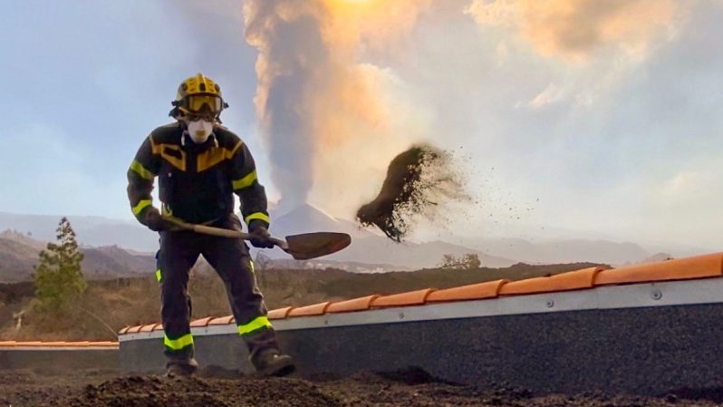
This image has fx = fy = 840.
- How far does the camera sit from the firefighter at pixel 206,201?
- The distance between the lens and the firefighter at pixel 206,201 is 483.6 cm.
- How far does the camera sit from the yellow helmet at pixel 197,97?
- The distance between the lens and the yellow helmet at pixel 197,97 is 479.8 cm.
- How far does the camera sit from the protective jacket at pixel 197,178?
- The distance between the lens and the protective jacket at pixel 197,178 is 477.8 cm.
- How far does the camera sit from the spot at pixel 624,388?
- The distance between the lens and the spot at pixel 624,388 is 438.2 cm.
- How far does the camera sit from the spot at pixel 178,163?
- The distance between the lens and the spot at pixel 178,163 is 474.8 cm.
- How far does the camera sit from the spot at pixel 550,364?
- The distance between the lens and the spot at pixel 550,364 is 472.1 cm.
